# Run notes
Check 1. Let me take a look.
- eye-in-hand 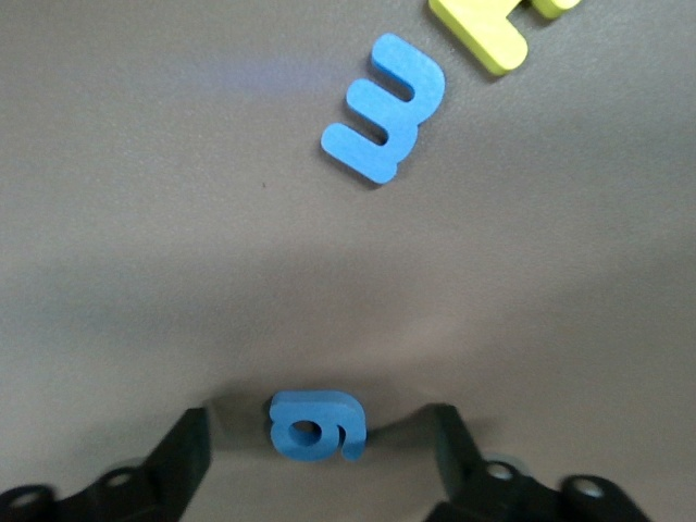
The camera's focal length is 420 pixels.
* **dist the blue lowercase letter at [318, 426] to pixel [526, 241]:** 96mm
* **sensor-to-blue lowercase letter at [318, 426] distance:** 150mm
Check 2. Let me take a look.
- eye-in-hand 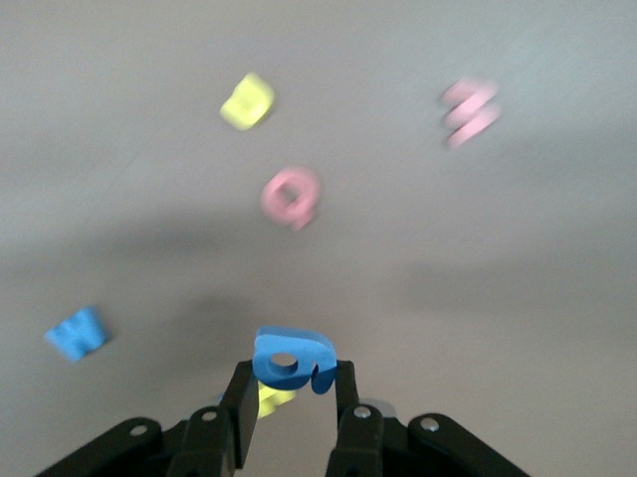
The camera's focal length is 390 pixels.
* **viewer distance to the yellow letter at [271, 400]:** 294mm
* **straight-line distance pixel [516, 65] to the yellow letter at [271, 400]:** 289mm
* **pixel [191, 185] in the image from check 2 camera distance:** 269mm
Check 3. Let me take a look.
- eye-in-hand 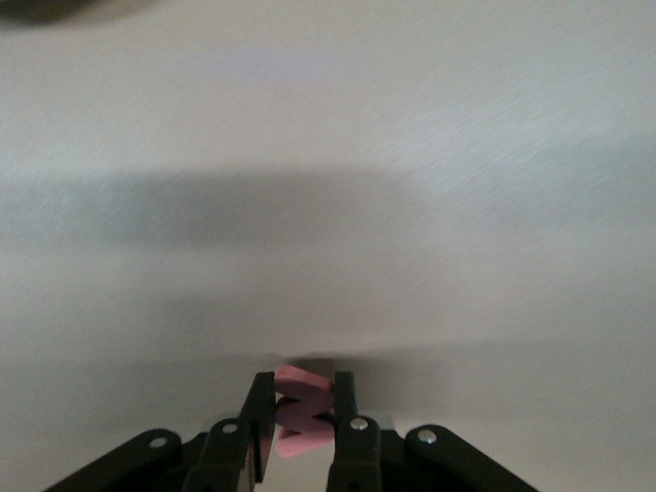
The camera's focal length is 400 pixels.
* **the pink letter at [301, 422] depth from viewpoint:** 149mm
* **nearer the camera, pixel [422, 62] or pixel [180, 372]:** Pixel [422, 62]
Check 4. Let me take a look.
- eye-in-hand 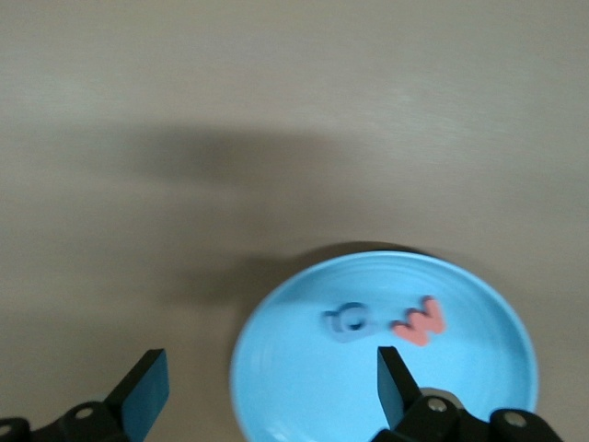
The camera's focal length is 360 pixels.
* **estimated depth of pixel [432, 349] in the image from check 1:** 144mm
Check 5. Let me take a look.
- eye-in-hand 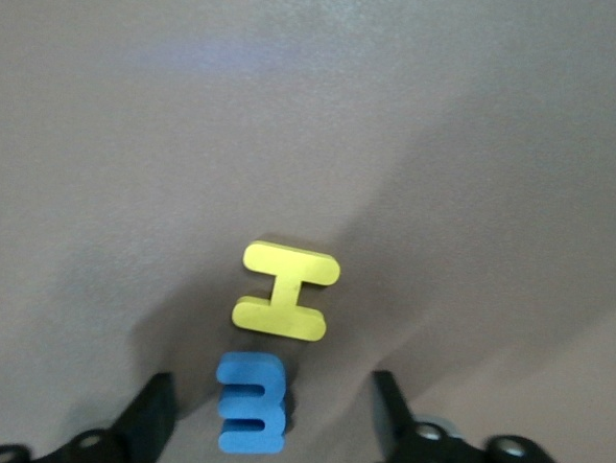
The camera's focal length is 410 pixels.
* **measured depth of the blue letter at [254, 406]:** 142mm
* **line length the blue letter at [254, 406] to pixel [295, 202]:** 73mm
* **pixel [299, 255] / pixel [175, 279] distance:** 45mm
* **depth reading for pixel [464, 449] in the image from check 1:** 120mm
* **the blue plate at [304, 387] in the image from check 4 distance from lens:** 258mm
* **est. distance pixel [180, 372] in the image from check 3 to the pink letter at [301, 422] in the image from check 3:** 61mm
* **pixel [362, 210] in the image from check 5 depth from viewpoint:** 138mm
